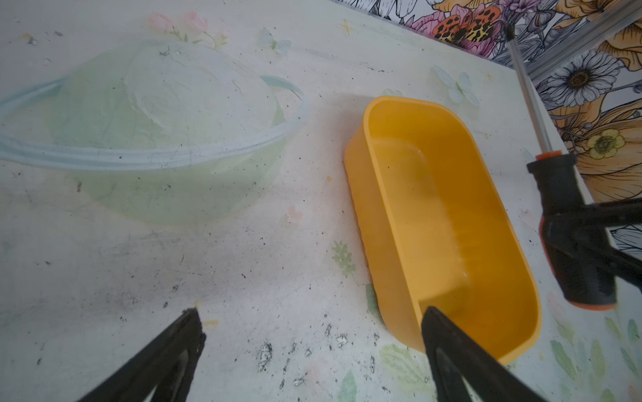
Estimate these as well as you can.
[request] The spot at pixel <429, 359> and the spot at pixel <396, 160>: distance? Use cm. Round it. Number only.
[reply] 25
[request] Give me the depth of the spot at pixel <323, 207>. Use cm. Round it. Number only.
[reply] 25
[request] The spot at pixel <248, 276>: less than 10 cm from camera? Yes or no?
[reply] No.
